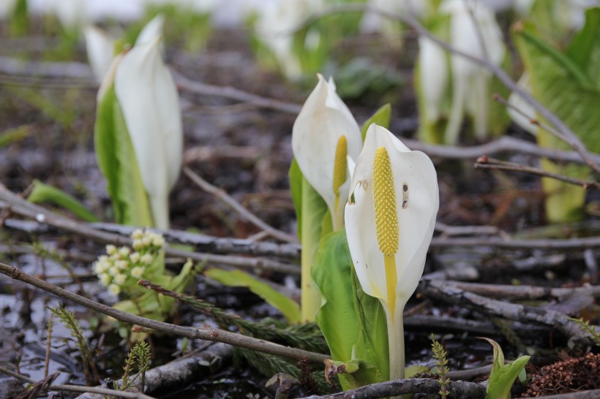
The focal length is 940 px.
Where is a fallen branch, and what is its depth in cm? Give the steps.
Location: (180, 370)
Edges: (77, 397), (233, 352)
Size in the image = sqrt((233 - 77)^2 + (397 - 352)^2) = 162 px
Real size: about 15.2 cm
Depth = focal length * real size / size in the image = 940 * 15.2 / 162 = 88.2 cm
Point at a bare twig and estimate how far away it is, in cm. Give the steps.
Location: (410, 389)
Edges: (304, 397), (484, 387)
Size in the image = sqrt((484 - 304)^2 + (397 - 387)^2) = 180 px
Real size: about 14.7 cm
Depth = focal length * real size / size in the image = 940 * 14.7 / 180 = 76.8 cm
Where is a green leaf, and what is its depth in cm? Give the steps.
Location: (349, 311)
Edges: (324, 237), (372, 381)
Size in the image = sqrt((372 - 324)^2 + (381 - 237)^2) = 152 px
Real size: about 13.1 cm
Depth = focal length * real size / size in the image = 940 * 13.1 / 152 = 81.0 cm
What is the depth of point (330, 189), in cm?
85.8
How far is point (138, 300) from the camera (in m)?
0.940
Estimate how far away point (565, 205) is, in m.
1.297
